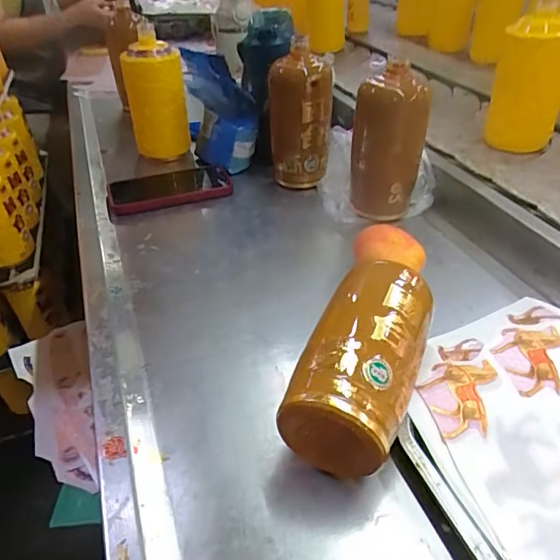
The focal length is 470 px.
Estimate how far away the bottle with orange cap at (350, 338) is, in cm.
37.2
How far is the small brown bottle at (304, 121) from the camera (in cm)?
65.2
